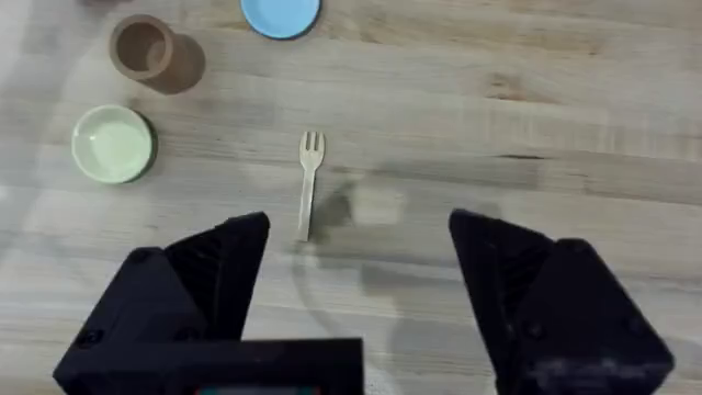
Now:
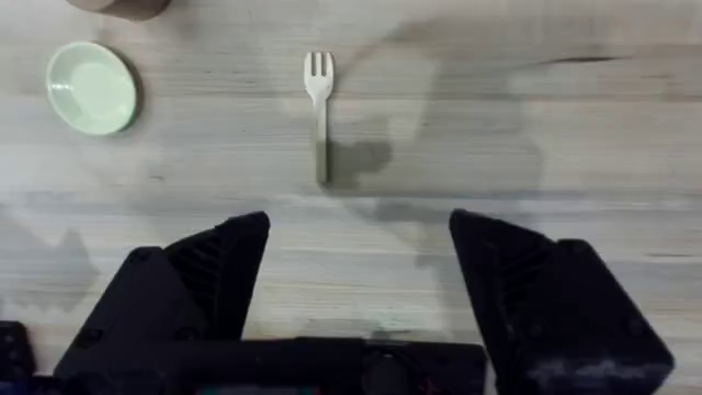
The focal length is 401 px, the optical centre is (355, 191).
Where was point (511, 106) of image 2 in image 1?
[467, 189]
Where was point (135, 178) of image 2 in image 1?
[132, 225]
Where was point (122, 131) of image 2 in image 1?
[130, 182]
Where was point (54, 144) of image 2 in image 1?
[63, 188]
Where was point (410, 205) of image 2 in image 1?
[380, 268]
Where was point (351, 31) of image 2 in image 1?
[341, 119]
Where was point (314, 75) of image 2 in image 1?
[307, 149]
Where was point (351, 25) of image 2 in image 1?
[341, 115]
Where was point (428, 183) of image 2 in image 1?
[397, 249]
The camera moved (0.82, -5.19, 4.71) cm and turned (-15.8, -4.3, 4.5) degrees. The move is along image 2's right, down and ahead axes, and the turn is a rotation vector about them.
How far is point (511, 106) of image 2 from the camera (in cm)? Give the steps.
In image 1: (467, 189)
Lens distortion: small
With the camera's turn undone = (467, 189) rotated by (15.8, 4.3, -4.5) degrees = (501, 63)
Shift in y = 63 − 106 = -43 px
Pixels from centre = 63 − 191 = -128 px
Depth = (focal length × move down − pixels from centre × move ahead) ÷ shift = (401 × (-5.19) − (-128) × 4.71) ÷ (-43) = (-2081.19 − (-602.88)) ÷ (-43) = -1478.31 ÷ (-43) = 34.4 cm
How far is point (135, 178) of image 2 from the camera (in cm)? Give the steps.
In image 1: (132, 225)
Lens distortion: small
With the camera's turn undone = (132, 225) rotated by (15.8, 4.3, -4.5) degrees = (167, 130)
Shift in y = 130 − 178 = -48 px
Pixels from centre = 130 − 191 = -61 px
Depth = (focal length × move down − pixels from centre × move ahead) ÷ shift = (401 × (-5.19) − (-61) × 4.71) ÷ (-48) = (-2081.19 − (-287.31)) ÷ (-48) = -1793.88 ÷ (-48) = 37.4 cm
